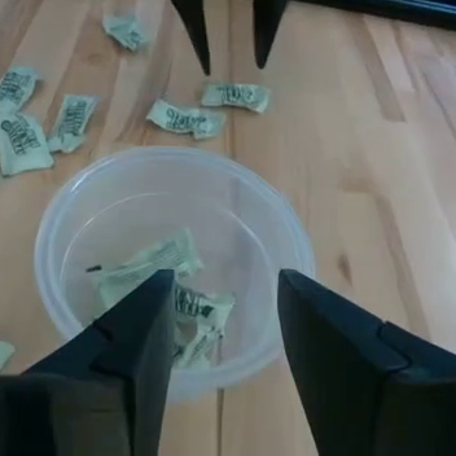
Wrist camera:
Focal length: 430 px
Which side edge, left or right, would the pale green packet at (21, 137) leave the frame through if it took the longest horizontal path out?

Right

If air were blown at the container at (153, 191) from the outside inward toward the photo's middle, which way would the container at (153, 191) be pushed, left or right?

Right

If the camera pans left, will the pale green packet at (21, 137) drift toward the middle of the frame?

Yes

